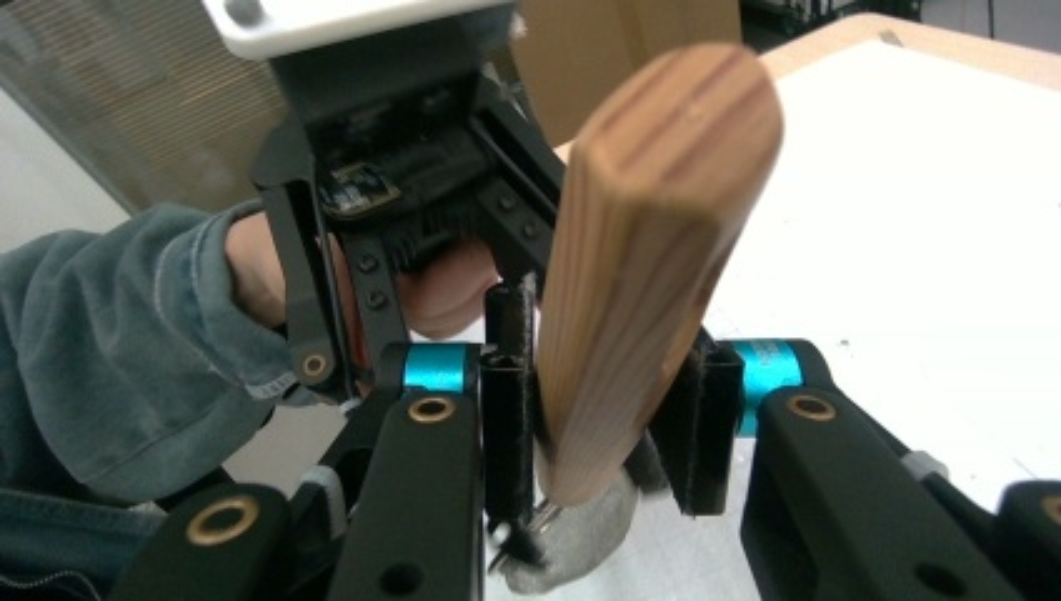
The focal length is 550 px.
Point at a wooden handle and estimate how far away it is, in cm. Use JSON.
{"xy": [676, 146], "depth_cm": 5.0}
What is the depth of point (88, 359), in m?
0.275
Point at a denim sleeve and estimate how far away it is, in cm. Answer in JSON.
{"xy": [153, 376], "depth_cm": 27.4}
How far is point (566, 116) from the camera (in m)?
1.880
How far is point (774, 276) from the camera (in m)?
0.342
